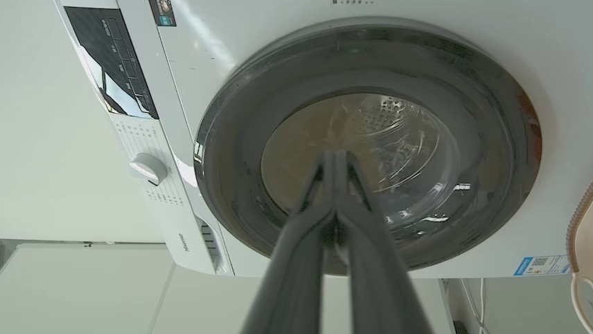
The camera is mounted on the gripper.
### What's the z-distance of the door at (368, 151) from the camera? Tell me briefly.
55.8 centimeters or so.

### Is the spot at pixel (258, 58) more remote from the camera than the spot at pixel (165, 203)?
no

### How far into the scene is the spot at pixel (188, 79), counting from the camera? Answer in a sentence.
The camera is 44.8 centimeters from the spot at pixel (188, 79).

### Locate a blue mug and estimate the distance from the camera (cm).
I don't see a blue mug.

